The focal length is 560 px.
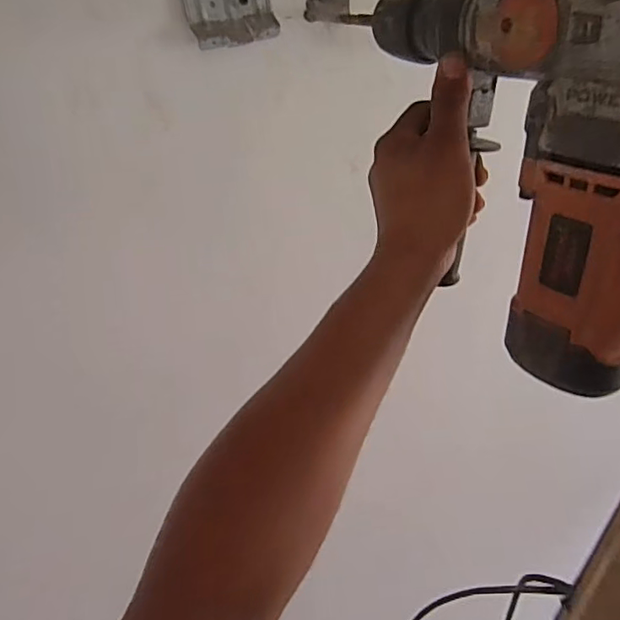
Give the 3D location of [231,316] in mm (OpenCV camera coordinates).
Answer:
(-76, 3, 555)

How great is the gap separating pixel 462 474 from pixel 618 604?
67.59 inches

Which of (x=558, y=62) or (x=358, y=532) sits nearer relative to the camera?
(x=558, y=62)

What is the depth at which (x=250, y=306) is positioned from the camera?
564 millimetres

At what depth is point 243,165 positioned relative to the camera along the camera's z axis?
532mm

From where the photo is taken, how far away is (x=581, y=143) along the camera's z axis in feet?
0.926

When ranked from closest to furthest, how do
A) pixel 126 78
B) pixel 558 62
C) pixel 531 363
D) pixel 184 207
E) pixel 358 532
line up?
pixel 558 62 < pixel 531 363 < pixel 126 78 < pixel 184 207 < pixel 358 532

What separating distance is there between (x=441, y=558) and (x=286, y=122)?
1768 mm

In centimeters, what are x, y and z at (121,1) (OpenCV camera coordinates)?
(-14.7, -24.3, 42.5)

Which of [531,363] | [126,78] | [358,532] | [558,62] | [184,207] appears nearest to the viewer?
[558,62]

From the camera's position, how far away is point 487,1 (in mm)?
316

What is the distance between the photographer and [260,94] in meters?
0.515

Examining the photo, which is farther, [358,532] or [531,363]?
[358,532]

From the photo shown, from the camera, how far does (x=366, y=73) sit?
0.540 meters

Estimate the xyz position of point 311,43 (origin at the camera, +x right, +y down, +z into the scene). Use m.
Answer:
(0.002, -0.258, 0.513)

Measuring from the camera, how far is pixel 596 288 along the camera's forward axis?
298 mm

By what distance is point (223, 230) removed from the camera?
539 millimetres

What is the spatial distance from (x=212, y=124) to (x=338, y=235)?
0.176 m

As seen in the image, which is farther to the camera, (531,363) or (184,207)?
(184,207)

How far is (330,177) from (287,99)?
0.299 ft

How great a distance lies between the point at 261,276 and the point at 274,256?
2.4cm

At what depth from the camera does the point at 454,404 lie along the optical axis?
1.919m

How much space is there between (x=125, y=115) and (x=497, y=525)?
1.796 meters
